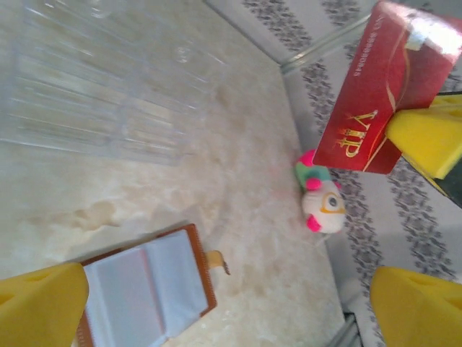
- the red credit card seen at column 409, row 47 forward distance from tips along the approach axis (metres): 0.080
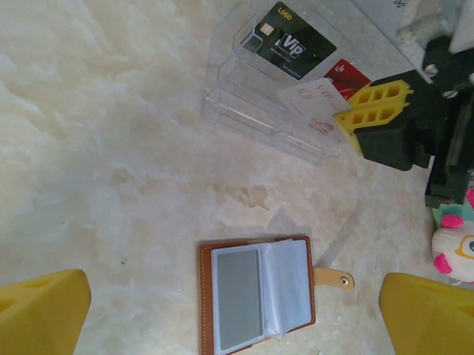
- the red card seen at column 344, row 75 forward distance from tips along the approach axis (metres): 0.271
